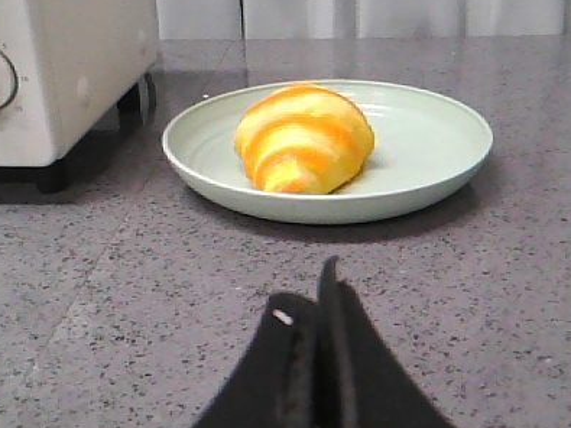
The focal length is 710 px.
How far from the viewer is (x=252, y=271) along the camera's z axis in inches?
13.46

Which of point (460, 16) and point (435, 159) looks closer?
point (435, 159)

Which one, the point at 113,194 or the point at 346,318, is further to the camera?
the point at 113,194

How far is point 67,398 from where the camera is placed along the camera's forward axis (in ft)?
0.886

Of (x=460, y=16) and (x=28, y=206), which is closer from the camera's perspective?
(x=28, y=206)

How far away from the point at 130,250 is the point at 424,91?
0.772ft

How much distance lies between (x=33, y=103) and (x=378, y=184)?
19.3cm

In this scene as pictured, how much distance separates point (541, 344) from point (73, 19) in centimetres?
29.6

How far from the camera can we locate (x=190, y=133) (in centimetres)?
45.7

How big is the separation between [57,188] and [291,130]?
0.474ft

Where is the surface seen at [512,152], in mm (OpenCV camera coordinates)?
(148, -40, 459)

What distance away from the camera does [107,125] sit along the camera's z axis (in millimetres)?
525

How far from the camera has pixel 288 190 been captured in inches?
14.49

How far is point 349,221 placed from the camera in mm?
359

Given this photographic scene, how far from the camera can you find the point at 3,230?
1.267ft

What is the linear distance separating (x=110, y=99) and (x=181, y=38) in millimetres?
324

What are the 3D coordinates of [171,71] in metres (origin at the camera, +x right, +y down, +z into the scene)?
(-0.107, -0.133, 0.659)

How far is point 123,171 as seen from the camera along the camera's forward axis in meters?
0.450

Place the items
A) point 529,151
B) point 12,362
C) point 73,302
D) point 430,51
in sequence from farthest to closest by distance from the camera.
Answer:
point 430,51 > point 529,151 > point 73,302 > point 12,362

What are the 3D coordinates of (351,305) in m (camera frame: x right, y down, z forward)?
(0.010, 0.013, 0.107)

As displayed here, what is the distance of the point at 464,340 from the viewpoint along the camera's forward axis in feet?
0.949

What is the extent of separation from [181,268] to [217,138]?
0.483 ft

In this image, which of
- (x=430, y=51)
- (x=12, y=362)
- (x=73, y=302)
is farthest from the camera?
(x=430, y=51)
